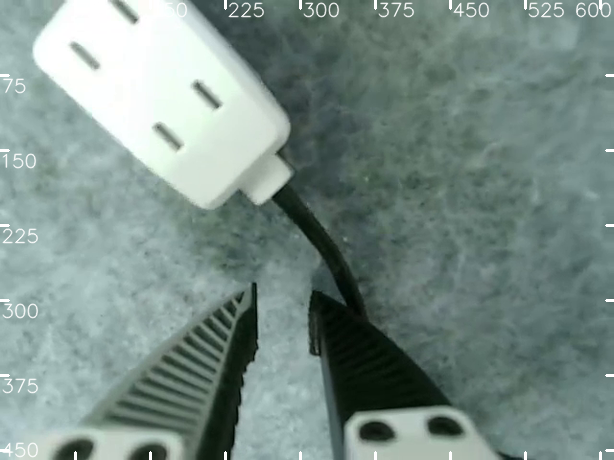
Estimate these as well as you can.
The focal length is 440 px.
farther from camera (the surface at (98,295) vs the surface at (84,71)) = The surface at (98,295).
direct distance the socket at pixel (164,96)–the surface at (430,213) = 6.7 centimeters.
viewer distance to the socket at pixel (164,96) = 8.2 centimeters.
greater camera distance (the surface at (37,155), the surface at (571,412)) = The surface at (571,412).
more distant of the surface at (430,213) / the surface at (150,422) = The surface at (430,213).
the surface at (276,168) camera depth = 9.3 centimeters.
